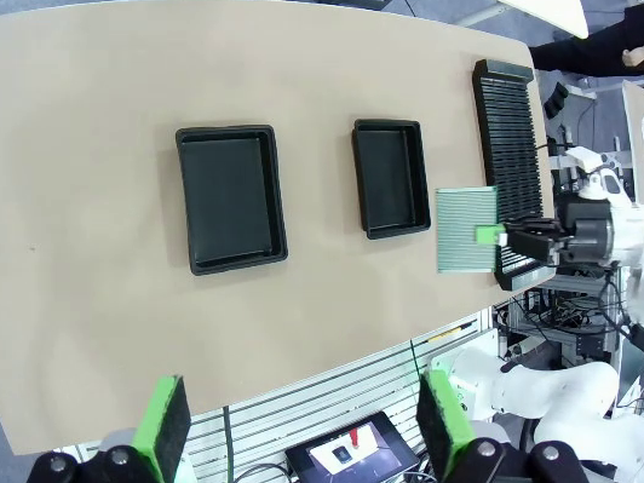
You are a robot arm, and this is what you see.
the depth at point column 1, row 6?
1.025 metres.

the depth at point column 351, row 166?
0.691 metres.

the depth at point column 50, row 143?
0.468 metres.

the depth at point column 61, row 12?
0.455 metres.

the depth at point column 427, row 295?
0.786 metres.

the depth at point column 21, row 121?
0.446 metres.

